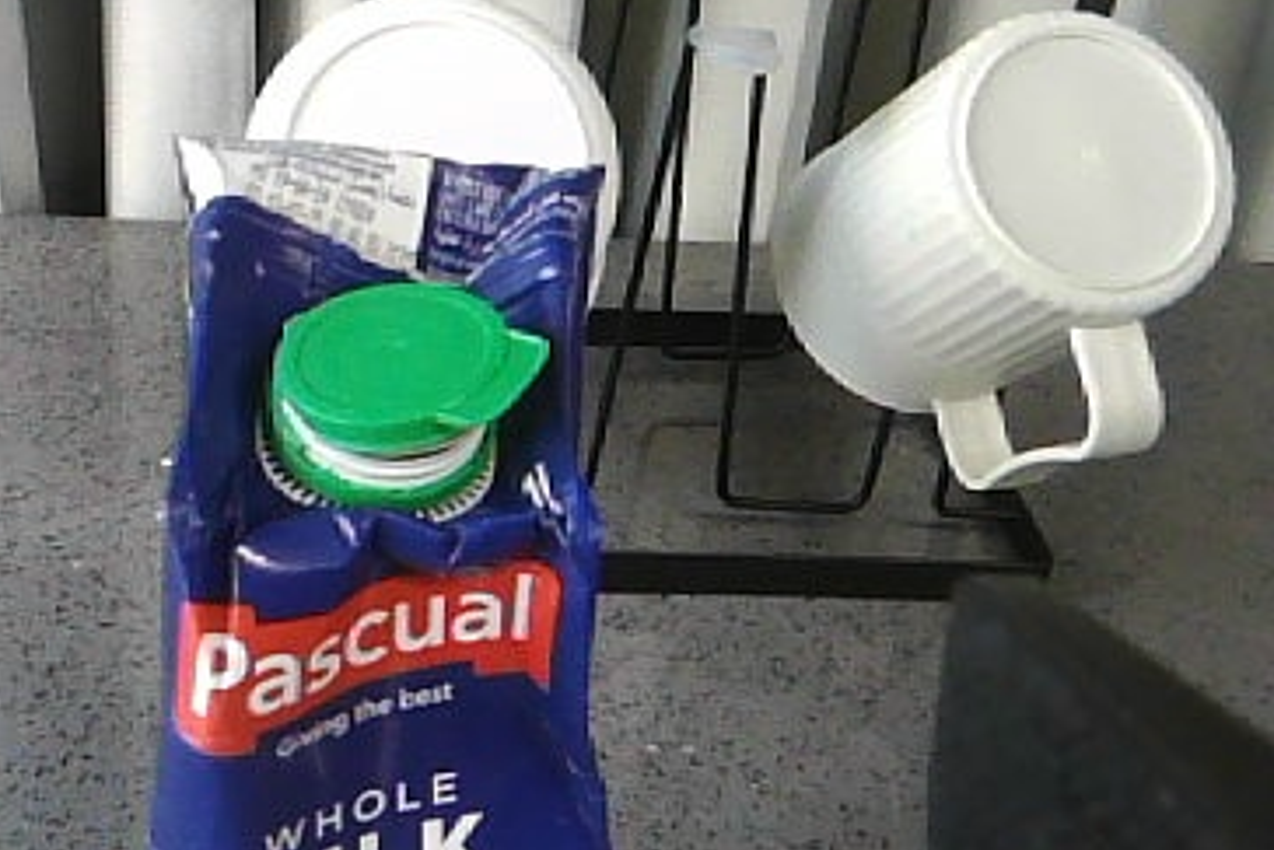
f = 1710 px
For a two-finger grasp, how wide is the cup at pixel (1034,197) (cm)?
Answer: 11 cm.
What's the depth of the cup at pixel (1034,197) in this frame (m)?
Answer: 0.39 m.
